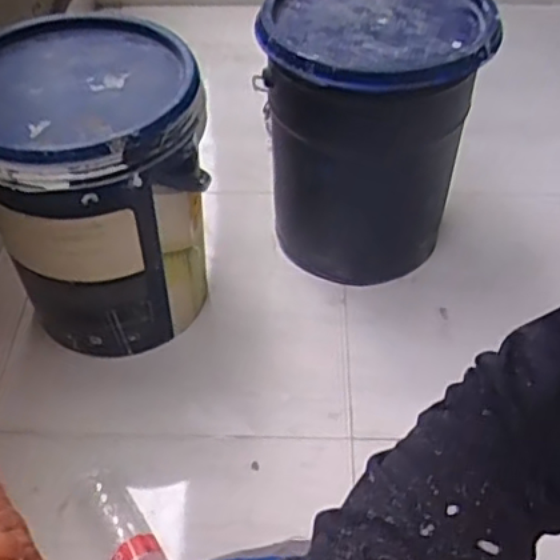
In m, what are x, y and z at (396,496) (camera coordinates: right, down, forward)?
(0.057, 0.106, 0.359)

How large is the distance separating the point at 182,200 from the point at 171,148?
0.304 ft

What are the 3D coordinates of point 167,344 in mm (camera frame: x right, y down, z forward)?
(-166, 95, 1087)

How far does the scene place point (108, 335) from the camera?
1.035m

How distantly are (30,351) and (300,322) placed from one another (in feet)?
1.298

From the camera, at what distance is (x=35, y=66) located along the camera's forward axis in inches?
35.92

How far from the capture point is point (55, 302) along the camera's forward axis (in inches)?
38.99

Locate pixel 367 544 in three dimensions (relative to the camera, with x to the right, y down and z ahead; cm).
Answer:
(4.1, 12.4, 34.2)

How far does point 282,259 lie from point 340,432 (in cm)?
32.5

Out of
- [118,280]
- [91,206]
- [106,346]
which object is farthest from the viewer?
[106,346]

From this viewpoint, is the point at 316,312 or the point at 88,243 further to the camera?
the point at 316,312

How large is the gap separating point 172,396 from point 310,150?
0.385 metres

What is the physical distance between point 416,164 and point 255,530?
1.674 ft

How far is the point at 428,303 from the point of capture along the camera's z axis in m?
1.123

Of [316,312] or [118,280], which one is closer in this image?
[118,280]

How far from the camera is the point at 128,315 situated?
1.014 meters

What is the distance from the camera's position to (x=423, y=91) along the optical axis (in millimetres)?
875

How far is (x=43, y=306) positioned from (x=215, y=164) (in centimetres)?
42.9

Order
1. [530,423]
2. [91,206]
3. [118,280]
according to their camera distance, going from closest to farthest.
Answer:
[530,423], [91,206], [118,280]

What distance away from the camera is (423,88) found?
871 mm

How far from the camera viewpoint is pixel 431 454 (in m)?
0.380

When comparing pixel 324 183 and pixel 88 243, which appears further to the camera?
pixel 324 183

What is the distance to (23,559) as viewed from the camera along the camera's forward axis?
131mm
